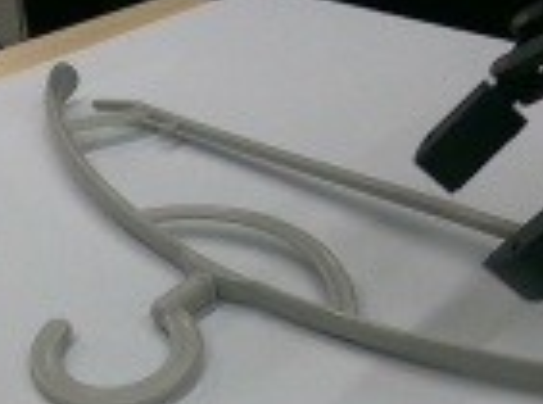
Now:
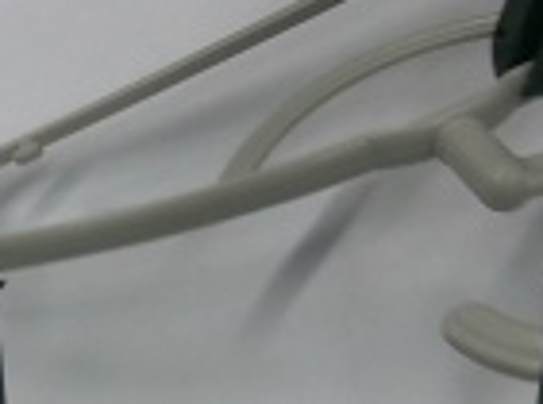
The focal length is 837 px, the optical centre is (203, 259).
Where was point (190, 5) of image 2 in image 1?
[188, 165]
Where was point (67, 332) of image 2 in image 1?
[41, 359]
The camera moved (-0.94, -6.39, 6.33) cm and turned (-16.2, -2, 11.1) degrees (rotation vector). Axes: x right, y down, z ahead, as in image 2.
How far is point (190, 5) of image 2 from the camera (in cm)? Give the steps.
Match in image 1: (188, 165)
Lens distortion: small
With the camera's turn undone = (188, 165) rotated by (16.2, 2, -11.1) degrees = (174, -86)
Disparity in y = -86 − 5 = -91 px
Pixels from centre = -86 − 259 = -345 px
Depth = (focal length × move down − pixels from centre × move ahead) ÷ disparity = (837 × (-6.39) − (-345) × 6.33) ÷ (-91) = (-5348.43 − (-2183.85)) ÷ (-91) = -3164.58 ÷ (-91) = 34.8 cm
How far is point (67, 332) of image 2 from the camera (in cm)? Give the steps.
Match in image 1: (41, 359)
Lens distortion: small
With the camera's turn undone = (41, 359) rotated by (16.2, 2, -11.1) degrees = (70, 149)
Disparity in y = 149 − 332 = -183 px
Pixels from centre = 149 − 259 = -110 px
Depth = (focal length × move down − pixels from centre × move ahead) ÷ disparity = (837 × (-6.39) − (-110) × 6.33) ÷ (-183) = (-5348.43 − (-696.3)) ÷ (-183) = -4652.13 ÷ (-183) = 25.4 cm
